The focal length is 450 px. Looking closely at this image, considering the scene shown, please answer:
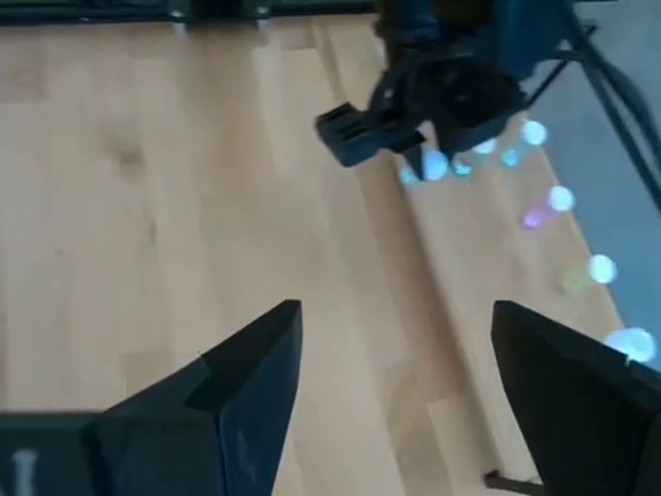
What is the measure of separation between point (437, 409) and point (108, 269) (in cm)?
36.7

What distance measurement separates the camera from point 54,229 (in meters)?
0.467

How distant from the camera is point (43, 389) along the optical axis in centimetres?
41.5

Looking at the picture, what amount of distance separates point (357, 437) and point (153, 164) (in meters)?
0.366

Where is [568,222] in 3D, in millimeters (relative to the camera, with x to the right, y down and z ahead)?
(282, -30, 512)

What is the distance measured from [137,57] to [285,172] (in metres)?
0.237

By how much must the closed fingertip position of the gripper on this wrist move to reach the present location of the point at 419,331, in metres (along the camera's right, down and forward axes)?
(0.082, 0.074, 0.379)

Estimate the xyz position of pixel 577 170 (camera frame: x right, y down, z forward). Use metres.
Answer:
(0.972, -0.306, 1.692)

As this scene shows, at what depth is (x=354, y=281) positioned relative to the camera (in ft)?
1.630

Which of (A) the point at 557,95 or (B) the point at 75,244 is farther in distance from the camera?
(A) the point at 557,95

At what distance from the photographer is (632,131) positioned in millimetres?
1825

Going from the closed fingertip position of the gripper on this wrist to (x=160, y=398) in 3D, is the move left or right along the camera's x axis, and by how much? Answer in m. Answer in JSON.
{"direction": "left", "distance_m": 0.039}

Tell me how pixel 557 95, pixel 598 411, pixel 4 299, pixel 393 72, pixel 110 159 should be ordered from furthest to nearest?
pixel 557 95, pixel 110 159, pixel 4 299, pixel 393 72, pixel 598 411

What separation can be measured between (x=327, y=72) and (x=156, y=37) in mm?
220

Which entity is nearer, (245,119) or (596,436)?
(596,436)

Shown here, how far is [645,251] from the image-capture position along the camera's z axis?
1.612 m

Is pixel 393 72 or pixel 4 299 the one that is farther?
pixel 4 299

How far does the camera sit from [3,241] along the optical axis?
1.494 ft

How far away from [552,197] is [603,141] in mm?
1649

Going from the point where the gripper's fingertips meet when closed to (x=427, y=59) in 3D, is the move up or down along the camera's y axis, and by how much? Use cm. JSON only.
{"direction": "up", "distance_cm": 14.2}

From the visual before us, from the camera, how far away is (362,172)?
1.796 feet

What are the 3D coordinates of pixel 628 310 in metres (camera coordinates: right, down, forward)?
(1.048, 0.220, 1.506)

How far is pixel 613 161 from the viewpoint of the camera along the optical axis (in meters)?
1.740

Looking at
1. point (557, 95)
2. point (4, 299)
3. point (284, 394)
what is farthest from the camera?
point (557, 95)

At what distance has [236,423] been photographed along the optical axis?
0.214 ft

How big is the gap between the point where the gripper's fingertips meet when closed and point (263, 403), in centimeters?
4.2

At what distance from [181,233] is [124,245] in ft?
0.186
